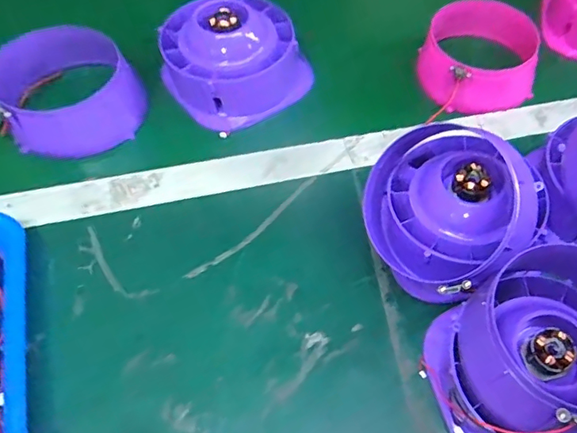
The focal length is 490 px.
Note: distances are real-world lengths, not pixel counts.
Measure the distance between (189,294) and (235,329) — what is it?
0.05 metres

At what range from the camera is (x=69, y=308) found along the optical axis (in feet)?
1.37

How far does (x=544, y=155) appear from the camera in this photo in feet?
1.31

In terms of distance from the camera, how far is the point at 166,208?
0.47 metres

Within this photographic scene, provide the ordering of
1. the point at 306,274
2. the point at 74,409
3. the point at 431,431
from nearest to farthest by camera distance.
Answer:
the point at 431,431 < the point at 74,409 < the point at 306,274

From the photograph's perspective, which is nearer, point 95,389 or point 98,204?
point 95,389

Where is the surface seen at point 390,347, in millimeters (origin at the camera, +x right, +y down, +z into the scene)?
(80, 103, 363)

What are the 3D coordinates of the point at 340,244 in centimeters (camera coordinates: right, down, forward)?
(4.7, 2.5, 41.8)

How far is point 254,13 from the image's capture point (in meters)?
0.53

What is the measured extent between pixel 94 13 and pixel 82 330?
67.0 centimetres

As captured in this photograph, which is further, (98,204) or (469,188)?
(98,204)

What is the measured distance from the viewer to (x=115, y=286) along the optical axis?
0.43 meters

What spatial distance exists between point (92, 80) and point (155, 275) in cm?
24.3

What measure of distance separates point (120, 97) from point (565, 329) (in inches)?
17.22

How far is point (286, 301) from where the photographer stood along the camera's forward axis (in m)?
0.40

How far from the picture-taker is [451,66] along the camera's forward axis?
0.48m

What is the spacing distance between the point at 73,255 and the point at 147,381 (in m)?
0.13

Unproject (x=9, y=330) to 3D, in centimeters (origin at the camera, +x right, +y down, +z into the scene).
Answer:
(-19.1, 8.4, 38.5)

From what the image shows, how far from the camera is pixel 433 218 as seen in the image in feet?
1.20

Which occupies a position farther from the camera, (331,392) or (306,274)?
(306,274)

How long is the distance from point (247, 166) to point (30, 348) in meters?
0.23

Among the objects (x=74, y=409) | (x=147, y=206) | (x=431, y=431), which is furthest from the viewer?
(x=147, y=206)

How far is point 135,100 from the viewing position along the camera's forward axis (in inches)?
20.82
